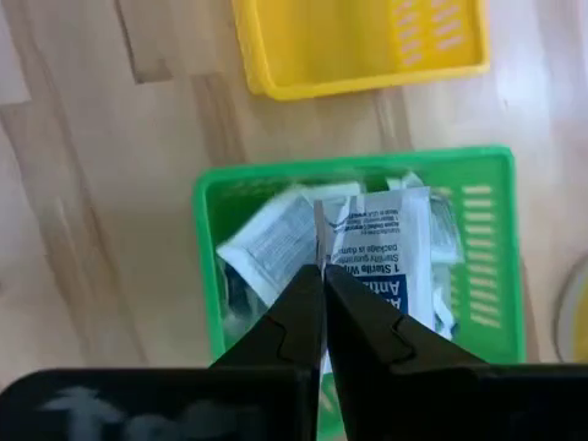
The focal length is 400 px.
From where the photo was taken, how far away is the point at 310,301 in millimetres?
82

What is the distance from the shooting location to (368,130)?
0.228 metres

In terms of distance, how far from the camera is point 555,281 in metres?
0.288

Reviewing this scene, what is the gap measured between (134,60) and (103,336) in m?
0.128

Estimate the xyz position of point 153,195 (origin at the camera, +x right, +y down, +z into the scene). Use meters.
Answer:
(-0.066, -0.012, 0.189)

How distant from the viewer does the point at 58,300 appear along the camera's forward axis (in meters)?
0.177

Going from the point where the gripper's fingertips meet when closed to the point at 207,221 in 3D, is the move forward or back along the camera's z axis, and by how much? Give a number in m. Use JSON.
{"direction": "forward", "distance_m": 0.034}

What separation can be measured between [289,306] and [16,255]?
0.490ft

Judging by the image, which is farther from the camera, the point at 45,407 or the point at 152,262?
the point at 152,262

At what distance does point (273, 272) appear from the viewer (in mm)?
157

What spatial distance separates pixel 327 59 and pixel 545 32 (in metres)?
0.172

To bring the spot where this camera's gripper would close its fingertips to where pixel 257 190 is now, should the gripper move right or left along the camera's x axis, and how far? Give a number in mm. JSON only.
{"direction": "left", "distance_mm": 26}

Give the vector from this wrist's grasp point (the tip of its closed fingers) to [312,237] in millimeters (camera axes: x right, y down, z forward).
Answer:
(-2, -11, 55)

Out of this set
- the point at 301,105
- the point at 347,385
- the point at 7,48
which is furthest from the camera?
the point at 301,105

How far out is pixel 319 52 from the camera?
213 mm

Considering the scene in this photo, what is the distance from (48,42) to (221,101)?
0.078 m

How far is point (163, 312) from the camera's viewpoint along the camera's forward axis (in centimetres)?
19.3

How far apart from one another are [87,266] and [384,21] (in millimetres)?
202

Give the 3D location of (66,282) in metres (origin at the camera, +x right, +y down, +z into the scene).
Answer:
(-0.102, 0.028, 0.178)

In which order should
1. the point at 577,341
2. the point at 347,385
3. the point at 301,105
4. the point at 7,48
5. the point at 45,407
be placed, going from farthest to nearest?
1. the point at 577,341
2. the point at 301,105
3. the point at 7,48
4. the point at 347,385
5. the point at 45,407

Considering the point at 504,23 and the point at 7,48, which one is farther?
the point at 504,23

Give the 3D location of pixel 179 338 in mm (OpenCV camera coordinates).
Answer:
(-56, 58, 196)

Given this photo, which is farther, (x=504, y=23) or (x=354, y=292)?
(x=504, y=23)

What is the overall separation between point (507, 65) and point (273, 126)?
0.560 ft

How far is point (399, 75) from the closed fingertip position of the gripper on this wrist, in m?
0.101

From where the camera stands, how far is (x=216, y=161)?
19.9 centimetres

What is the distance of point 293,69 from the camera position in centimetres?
20.8
